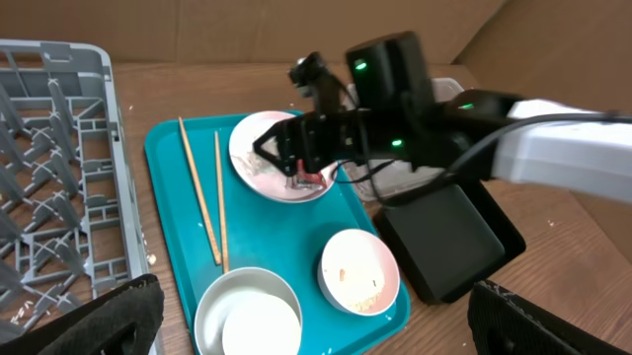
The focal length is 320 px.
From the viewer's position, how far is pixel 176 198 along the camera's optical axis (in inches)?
17.65

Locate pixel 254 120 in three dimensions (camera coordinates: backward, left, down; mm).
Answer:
(-550, 107, -98)

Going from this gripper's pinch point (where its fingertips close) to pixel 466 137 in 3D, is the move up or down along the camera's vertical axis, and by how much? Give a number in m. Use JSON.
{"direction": "up", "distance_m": 0.068}

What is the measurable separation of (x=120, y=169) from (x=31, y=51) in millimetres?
206

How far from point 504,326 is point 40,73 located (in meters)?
0.561

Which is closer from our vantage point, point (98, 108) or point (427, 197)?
point (98, 108)

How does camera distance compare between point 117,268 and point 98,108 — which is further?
point 98,108

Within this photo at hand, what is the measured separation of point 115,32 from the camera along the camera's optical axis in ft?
1.634

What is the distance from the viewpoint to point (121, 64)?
0.545 metres

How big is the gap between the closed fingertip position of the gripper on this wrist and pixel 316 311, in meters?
0.372

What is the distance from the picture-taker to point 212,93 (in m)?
0.583

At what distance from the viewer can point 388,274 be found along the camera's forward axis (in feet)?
1.530

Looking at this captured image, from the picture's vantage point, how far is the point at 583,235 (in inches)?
29.90

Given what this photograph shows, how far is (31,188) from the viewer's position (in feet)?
1.236

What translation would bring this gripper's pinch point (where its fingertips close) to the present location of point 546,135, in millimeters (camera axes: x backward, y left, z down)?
(-148, -177, -66)

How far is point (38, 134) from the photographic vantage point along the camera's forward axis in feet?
1.293

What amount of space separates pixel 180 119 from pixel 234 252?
0.227 m

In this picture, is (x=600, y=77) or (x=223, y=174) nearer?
(x=223, y=174)

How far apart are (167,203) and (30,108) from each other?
229mm

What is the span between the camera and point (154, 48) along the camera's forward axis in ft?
1.806

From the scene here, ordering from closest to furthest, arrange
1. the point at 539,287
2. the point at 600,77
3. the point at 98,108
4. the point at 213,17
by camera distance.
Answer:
1. the point at 98,108
2. the point at 213,17
3. the point at 539,287
4. the point at 600,77

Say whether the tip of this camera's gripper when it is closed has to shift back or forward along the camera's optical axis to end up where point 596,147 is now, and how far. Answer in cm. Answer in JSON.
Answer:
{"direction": "forward", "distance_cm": 13.5}

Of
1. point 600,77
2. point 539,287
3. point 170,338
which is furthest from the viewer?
point 600,77

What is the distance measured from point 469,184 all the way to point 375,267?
0.327m

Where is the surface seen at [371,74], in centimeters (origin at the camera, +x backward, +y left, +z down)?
(-30.3, -5.2, -9.8)

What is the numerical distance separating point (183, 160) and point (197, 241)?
13.2 centimetres

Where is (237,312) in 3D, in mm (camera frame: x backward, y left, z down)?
(-318, 79, 133)
